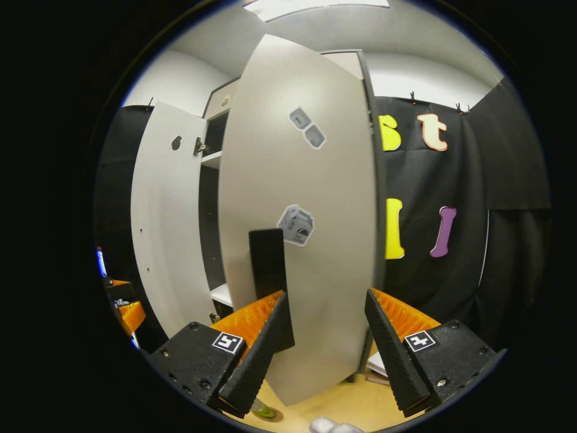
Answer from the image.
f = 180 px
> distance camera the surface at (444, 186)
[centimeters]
63.3 centimeters or so.
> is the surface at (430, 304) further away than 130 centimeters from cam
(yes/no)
No
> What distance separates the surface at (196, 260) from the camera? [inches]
I'd say 18.6 inches.
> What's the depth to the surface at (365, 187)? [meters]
It's about 0.271 meters away.
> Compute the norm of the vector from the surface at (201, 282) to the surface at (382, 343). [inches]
21.0 inches
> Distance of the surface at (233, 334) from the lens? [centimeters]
That's 8.0 centimeters.
